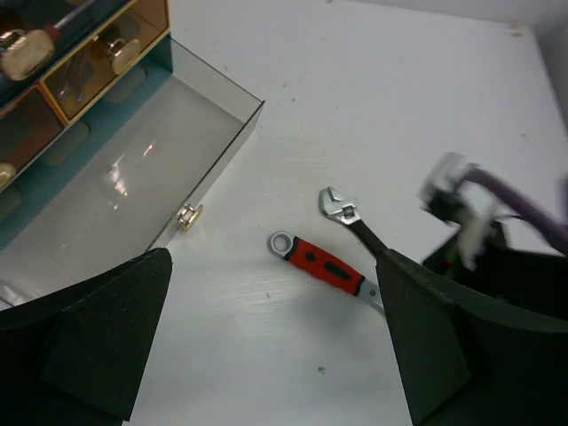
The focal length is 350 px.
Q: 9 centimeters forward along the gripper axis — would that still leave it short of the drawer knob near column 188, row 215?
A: Yes
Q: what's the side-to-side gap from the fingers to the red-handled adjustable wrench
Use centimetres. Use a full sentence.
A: The arm's lateral step to align the jaws with the red-handled adjustable wrench is 3.4 centimeters right.
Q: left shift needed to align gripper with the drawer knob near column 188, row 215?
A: Yes
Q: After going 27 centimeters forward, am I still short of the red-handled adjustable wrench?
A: No
